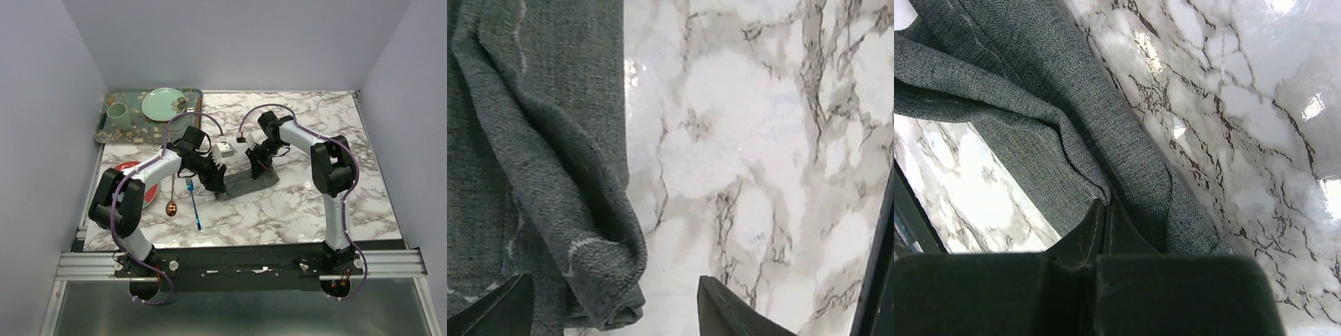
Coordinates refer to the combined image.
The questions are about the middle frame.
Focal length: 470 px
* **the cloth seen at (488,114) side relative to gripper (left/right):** left
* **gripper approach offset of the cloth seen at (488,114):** 6 centimetres
